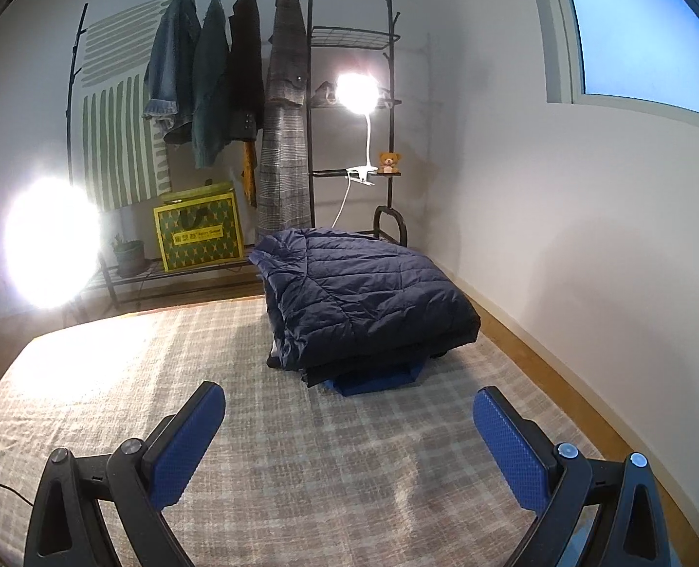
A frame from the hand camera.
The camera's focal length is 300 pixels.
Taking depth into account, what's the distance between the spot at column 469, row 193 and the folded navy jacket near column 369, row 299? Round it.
42 in.
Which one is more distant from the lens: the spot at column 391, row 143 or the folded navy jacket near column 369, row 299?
The spot at column 391, row 143.
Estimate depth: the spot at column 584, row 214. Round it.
27 in.
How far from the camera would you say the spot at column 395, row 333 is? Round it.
15 in.
